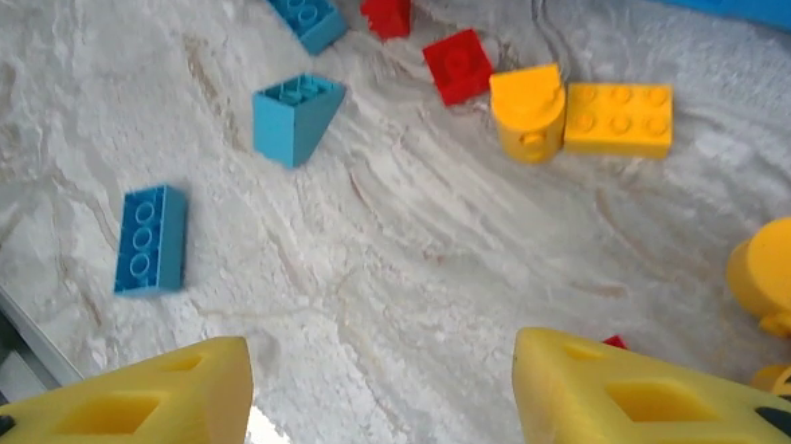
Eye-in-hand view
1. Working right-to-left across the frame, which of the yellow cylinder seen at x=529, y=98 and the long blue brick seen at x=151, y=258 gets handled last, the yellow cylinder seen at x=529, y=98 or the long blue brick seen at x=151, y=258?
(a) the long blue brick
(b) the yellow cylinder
a
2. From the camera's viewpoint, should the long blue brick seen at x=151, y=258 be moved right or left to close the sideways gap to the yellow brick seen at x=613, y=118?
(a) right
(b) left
a
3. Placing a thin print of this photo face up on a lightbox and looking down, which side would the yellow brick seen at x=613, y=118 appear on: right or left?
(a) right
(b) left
a
